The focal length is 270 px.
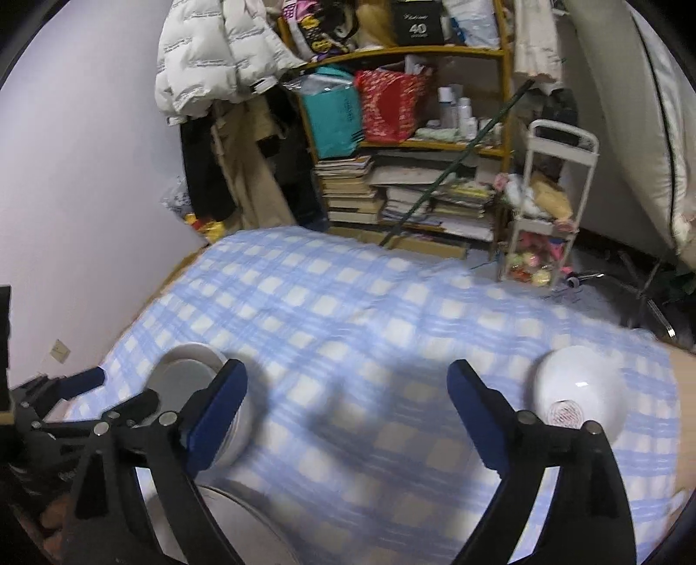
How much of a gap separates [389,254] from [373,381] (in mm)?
217

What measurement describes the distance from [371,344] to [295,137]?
3.285 ft

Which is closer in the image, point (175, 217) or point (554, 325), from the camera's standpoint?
point (554, 325)

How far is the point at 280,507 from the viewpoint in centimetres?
17.8

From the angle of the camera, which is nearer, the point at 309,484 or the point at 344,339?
the point at 309,484

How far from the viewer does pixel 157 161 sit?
84.7 cm

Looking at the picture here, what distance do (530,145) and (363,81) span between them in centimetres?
52.9

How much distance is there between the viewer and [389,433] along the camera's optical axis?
0.711 feet

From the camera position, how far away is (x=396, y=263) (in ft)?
1.259

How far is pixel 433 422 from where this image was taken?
0.703 ft

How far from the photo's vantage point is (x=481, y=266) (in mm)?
903

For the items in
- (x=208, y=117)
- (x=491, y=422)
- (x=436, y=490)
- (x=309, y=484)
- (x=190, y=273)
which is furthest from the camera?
(x=208, y=117)

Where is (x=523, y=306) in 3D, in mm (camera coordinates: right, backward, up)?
(222, -285, -22)

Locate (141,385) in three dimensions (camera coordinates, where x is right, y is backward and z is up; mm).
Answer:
(-298, -283, -140)

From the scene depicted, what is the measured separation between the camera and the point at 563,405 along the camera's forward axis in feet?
0.613

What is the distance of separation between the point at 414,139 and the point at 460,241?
1.390 feet

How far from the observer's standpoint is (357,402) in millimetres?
243
